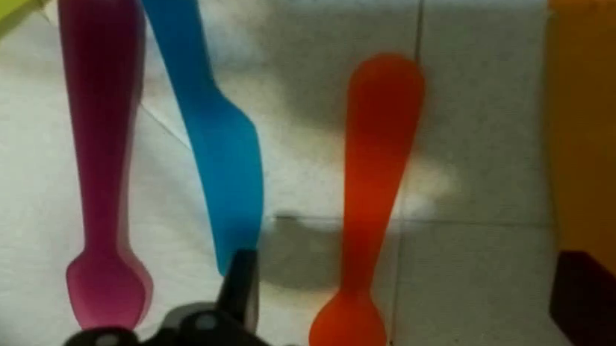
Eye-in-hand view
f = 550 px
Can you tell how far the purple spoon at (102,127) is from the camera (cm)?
The purple spoon at (102,127) lies at roughly 17.7 cm from the camera.
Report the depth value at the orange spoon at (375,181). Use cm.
Along the camera's viewing axis, the orange spoon at (375,181) is 18.3 cm out.
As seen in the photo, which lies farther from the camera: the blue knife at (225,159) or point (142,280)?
In this photo, of the blue knife at (225,159) and point (142,280), the more distant one is point (142,280).
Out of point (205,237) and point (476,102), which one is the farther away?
Of point (205,237) and point (476,102), the more distant from the viewpoint is point (205,237).
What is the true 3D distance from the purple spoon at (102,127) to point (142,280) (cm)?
In the real scene, the purple spoon at (102,127) and point (142,280) are separated by 7.4 cm, point to point.
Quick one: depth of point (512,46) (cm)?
Point (512,46) sits 15.3 cm from the camera.
